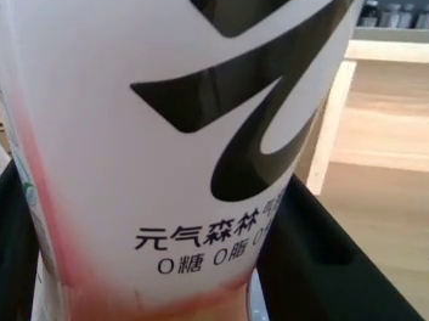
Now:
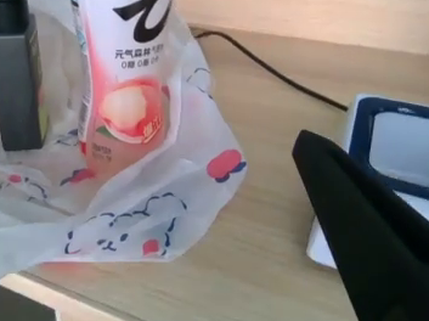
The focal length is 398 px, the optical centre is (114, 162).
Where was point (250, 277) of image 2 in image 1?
out of view
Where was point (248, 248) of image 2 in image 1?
out of view
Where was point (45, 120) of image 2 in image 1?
out of view
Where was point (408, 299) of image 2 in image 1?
on the gripper
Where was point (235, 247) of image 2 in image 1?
out of view
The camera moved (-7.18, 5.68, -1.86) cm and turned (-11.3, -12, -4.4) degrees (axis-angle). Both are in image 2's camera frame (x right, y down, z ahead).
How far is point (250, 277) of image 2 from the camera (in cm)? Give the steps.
Same point in image 1: out of view, so can't triangulate
Depth ≈ 26.9 cm
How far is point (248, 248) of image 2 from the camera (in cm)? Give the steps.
Same point in image 1: out of view, so can't triangulate
Depth ≈ 28.9 cm
